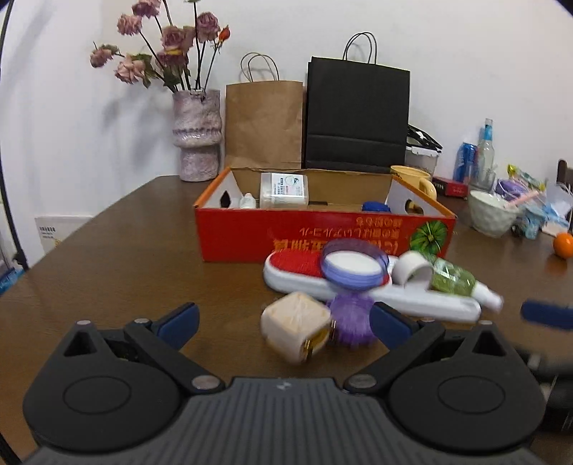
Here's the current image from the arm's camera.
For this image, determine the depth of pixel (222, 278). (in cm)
Approximately 29.2 centimetres.
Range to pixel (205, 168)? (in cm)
Approximately 65.9 centimetres.
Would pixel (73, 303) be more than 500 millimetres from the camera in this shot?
No.
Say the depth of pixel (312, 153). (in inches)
Approximately 24.7 inches.
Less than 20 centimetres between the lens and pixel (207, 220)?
No.
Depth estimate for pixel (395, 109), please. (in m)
Approximately 0.564 metres.
